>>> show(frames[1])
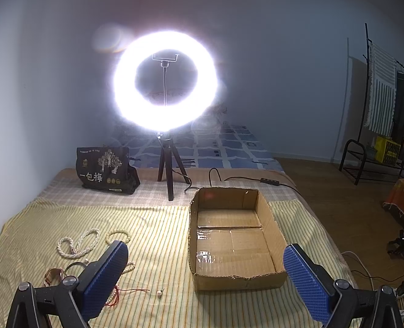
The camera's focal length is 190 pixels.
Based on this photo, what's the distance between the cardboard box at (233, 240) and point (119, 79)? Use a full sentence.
The Euclidean distance from the cardboard box at (233, 240) to point (119, 79) measures 508 mm.

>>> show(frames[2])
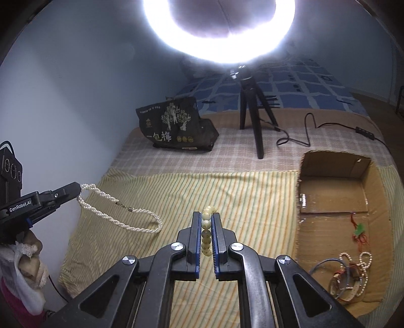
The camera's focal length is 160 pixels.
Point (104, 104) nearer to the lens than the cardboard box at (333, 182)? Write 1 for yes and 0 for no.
0

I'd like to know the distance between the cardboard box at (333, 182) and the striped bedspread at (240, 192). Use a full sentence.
Measured in 3D, the distance from the cardboard box at (333, 182) to the striped bedspread at (240, 192) is 196 mm.

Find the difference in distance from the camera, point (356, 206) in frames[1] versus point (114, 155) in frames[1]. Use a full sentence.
The depth gap between point (114, 155) in frames[1] and the farther point (356, 206) in frames[1] is 519 mm.

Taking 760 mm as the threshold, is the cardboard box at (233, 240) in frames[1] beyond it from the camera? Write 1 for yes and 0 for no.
0

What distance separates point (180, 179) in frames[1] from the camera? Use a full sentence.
Point (180, 179) in frames[1] has a depth from the camera of 667 mm.

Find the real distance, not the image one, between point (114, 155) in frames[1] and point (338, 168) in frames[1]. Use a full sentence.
The distance from point (114, 155) in frames[1] to point (338, 168) in frames[1] is 2181 mm.

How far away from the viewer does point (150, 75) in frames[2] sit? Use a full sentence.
Along the camera's viewing axis, point (150, 75) in frames[2] is 690 mm out.

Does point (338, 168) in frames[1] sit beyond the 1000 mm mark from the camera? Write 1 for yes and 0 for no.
1

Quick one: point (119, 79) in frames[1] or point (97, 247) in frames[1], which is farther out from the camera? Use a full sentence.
Seen from the camera, of point (97, 247) in frames[1] and point (119, 79) in frames[1] the further one is point (119, 79) in frames[1].

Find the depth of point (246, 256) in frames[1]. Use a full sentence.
The range from the camera to point (246, 256) in frames[1] is 340 mm.

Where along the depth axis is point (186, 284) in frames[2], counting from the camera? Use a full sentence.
The picture puts point (186, 284) in frames[2] at a depth of 218 mm.

